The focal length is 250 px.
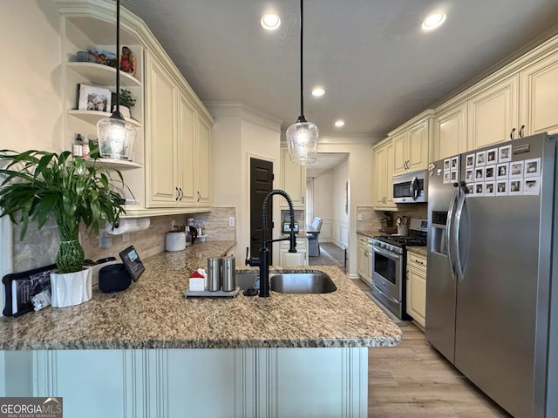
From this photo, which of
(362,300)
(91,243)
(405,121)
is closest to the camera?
(362,300)

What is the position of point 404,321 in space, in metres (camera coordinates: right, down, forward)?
(1.54, 1.38, 3.01)

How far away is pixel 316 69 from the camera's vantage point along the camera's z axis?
92.4 inches

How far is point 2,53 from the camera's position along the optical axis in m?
1.06

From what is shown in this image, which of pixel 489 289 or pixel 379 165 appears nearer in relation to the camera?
pixel 489 289

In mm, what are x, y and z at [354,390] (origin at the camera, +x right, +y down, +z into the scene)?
(301, 725, 981)

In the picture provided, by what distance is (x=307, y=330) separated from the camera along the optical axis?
0.93m

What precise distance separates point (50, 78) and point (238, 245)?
244cm

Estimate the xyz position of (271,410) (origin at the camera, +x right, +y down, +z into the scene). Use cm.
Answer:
(-3, 80, 98)

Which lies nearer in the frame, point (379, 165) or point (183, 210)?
point (183, 210)

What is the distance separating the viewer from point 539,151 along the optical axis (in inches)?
56.8

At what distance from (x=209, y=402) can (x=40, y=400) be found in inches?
25.6

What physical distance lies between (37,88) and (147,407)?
1558 mm

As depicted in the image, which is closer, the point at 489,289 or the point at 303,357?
the point at 303,357

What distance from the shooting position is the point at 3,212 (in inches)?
37.9

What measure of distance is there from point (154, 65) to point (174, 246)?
1.68 metres

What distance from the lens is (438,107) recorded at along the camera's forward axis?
2.92m

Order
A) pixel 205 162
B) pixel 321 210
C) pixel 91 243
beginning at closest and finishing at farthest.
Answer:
pixel 91 243 → pixel 205 162 → pixel 321 210

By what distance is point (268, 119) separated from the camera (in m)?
3.71

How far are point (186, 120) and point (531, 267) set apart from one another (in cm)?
280

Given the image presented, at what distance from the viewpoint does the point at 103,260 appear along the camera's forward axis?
1.46m

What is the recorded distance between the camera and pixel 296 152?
66.0 inches

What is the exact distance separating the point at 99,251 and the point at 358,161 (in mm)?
4239
